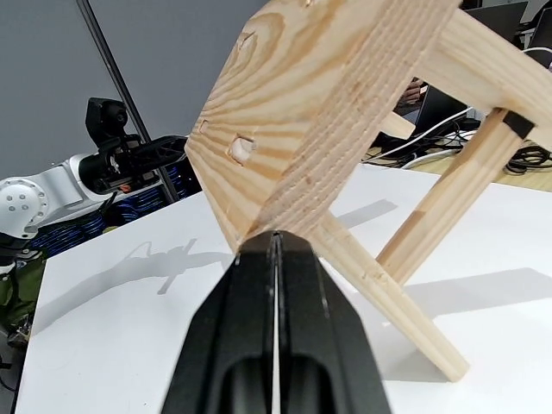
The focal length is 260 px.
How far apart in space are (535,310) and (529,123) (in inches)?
7.78

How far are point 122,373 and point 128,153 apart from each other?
24.5 cm

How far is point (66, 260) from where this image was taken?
1.760ft

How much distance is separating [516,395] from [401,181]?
38.6cm

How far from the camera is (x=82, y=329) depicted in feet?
1.187

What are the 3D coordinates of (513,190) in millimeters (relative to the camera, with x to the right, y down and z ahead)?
(362, -49, 397)

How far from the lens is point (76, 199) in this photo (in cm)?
32.0

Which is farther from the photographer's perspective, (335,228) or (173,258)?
(173,258)

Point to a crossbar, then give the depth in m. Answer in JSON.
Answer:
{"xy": [504, 121], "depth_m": 0.140}

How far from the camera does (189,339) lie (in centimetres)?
6.1

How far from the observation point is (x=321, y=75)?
0.102 metres

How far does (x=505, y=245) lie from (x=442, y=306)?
128mm

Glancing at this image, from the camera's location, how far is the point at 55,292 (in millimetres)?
449

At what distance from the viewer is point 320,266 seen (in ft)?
0.255

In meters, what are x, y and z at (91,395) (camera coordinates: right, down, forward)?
(-0.194, 0.183, 0.274)

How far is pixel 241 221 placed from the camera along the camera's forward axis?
0.111 m

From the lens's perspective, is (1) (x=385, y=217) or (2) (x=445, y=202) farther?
(1) (x=385, y=217)

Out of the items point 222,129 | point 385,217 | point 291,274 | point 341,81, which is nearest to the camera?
point 291,274
